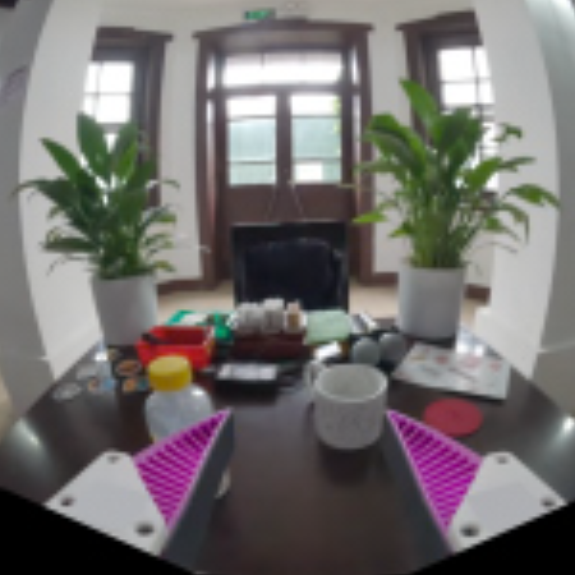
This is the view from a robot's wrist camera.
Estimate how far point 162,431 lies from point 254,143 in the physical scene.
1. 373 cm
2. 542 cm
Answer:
1. 373 cm
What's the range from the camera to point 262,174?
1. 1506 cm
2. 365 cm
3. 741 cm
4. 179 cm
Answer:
2. 365 cm
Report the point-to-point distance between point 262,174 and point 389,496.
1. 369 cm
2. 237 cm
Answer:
1. 369 cm
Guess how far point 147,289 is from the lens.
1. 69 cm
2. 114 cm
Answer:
1. 69 cm
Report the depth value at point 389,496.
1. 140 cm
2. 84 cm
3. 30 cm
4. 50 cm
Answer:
3. 30 cm
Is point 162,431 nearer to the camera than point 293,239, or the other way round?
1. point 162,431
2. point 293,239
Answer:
1. point 162,431
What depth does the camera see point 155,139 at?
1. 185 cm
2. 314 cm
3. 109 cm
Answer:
2. 314 cm
